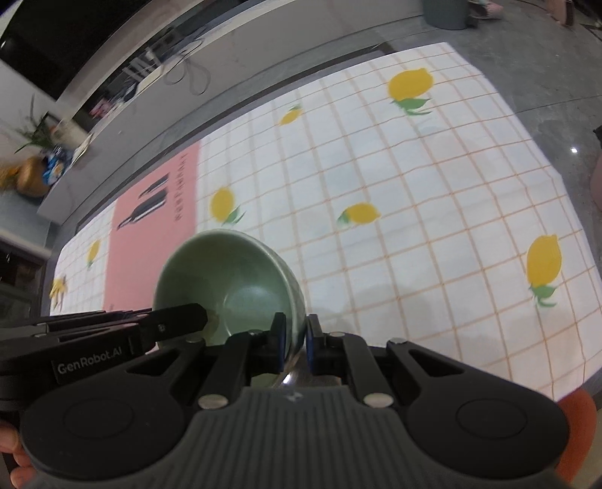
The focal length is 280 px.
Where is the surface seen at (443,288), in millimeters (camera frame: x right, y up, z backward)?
(152, -37, -264)

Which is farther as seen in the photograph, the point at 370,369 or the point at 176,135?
the point at 176,135

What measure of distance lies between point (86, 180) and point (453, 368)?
2245mm

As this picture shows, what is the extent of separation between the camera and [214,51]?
1081 mm

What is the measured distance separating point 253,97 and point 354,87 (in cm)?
95.9

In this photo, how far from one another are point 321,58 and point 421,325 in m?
1.308

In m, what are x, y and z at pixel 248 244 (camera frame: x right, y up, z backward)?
(-0.025, 0.005, -0.144)

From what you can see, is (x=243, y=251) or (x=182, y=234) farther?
(x=182, y=234)

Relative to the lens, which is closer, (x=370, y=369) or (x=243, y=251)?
(x=370, y=369)

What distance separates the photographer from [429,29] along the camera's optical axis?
0.920 meters

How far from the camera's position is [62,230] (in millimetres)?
1850

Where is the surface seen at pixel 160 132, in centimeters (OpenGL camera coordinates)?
(-82.0, 72.7, -143.7)

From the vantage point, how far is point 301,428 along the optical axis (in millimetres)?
47

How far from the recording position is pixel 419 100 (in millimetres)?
347

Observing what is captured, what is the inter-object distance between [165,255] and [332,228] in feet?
0.968

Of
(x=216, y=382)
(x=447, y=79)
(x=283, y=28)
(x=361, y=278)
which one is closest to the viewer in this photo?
(x=216, y=382)

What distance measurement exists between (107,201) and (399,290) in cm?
185.3

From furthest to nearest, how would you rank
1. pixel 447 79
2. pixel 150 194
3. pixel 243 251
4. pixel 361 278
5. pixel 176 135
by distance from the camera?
1. pixel 176 135
2. pixel 150 194
3. pixel 447 79
4. pixel 361 278
5. pixel 243 251

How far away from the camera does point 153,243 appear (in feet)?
1.569

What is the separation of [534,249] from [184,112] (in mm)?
1648

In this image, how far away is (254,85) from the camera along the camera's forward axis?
1.229 meters

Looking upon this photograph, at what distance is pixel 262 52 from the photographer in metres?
1.146

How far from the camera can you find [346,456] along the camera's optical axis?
1.56 inches
